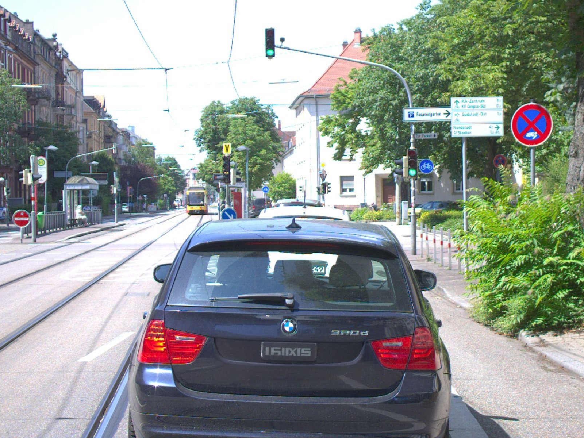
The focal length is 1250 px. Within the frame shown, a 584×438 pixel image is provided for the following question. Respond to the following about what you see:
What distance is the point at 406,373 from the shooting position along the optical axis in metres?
6.14

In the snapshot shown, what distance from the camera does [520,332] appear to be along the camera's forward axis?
15073 millimetres

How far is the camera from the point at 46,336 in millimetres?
14222

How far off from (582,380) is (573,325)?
9.91ft

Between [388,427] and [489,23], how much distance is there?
3806cm

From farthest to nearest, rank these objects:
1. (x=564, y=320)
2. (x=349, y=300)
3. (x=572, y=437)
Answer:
(x=564, y=320) → (x=572, y=437) → (x=349, y=300)

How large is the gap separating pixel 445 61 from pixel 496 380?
44.0 meters

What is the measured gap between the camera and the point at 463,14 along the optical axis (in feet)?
176

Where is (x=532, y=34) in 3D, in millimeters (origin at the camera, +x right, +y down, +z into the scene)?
(8143, -6205, 42331)

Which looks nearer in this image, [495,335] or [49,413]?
[49,413]

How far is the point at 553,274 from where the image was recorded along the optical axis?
49.6ft

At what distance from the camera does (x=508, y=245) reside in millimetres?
16147

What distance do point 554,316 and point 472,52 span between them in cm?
3017

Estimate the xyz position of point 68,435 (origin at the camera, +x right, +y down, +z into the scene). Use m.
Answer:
(-1.46, 1.41, 8.20)

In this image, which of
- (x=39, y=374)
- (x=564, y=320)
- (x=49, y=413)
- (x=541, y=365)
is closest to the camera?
(x=49, y=413)

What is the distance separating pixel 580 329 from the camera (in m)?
14.7

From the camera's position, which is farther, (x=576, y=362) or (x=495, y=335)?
(x=495, y=335)

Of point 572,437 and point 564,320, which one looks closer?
point 572,437

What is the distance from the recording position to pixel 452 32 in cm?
4483

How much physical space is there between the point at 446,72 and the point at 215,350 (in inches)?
1906

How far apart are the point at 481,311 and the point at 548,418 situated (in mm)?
8891

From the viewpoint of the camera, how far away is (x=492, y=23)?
42.7m

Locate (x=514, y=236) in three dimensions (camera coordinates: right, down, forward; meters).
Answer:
(2.77, 0.21, 15.61)
